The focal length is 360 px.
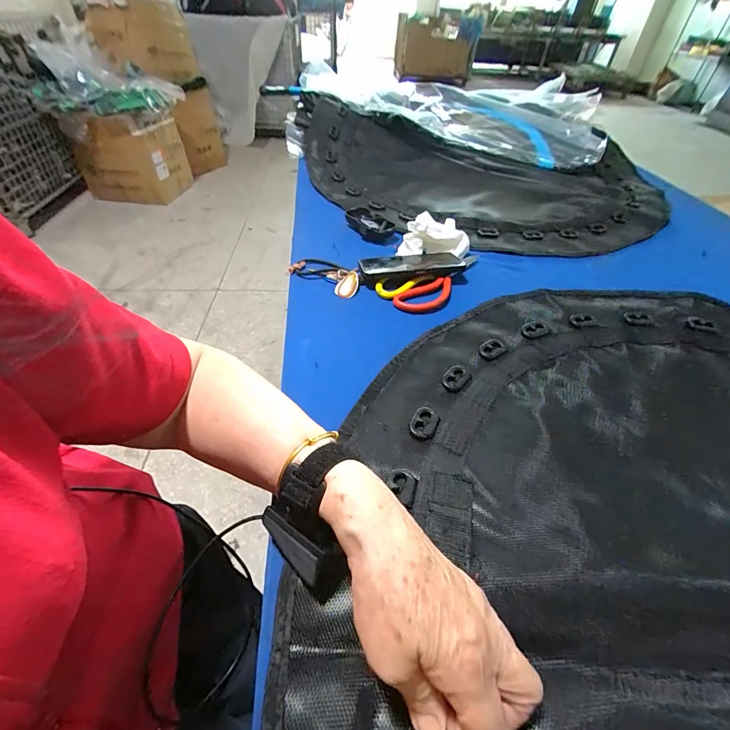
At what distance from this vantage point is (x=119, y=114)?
1.984 meters

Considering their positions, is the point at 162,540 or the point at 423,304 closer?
the point at 162,540

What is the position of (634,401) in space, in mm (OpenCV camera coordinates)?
(315, 42, 423)

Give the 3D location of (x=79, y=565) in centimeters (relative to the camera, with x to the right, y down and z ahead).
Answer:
(-14.9, 10.4, 18.9)

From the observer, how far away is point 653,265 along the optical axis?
682 mm

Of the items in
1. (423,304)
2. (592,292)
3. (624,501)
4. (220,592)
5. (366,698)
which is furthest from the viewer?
(592,292)

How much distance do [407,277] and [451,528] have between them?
14.90 inches

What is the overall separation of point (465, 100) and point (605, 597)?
1.393 metres

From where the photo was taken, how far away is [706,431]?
1.299 ft

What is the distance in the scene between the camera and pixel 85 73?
6.076ft

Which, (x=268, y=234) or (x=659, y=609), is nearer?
(x=659, y=609)

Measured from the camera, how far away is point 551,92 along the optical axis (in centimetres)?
125.9

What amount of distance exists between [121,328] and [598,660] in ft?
1.328

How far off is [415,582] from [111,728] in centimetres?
25.4

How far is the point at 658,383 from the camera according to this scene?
0.447 meters

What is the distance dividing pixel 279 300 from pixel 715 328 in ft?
5.000

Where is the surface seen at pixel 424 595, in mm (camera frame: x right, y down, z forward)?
(33, 129, 203)

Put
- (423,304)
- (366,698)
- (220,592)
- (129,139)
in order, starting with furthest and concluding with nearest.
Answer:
(129,139) > (423,304) > (220,592) > (366,698)

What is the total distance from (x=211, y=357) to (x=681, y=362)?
1.890 feet

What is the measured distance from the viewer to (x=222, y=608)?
1.264ft

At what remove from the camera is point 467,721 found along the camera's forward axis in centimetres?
19.1

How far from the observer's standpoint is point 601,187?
0.935 m

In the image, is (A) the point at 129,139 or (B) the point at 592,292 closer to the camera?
(B) the point at 592,292
